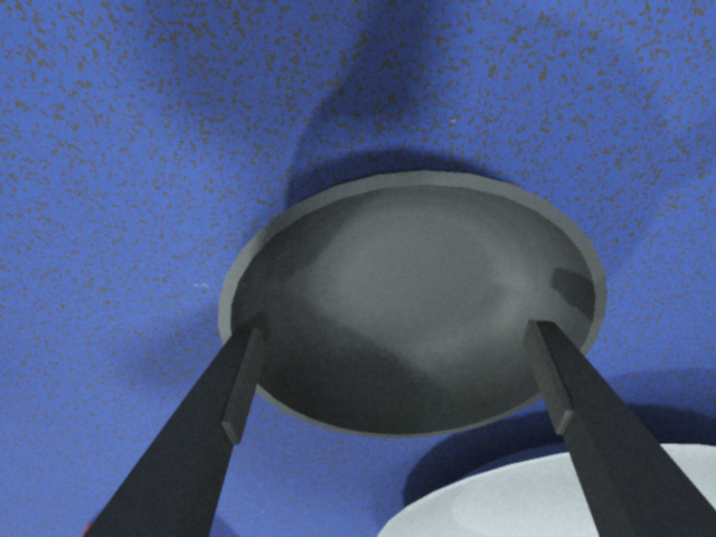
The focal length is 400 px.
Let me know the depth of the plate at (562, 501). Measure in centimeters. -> 23.7 centimeters
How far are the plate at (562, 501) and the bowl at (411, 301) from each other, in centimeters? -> 20.2 centimeters
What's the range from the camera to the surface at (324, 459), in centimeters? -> 21.0 centimeters
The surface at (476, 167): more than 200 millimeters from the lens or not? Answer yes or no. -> no
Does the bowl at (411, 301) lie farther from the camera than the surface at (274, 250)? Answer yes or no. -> yes
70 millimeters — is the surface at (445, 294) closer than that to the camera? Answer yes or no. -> no
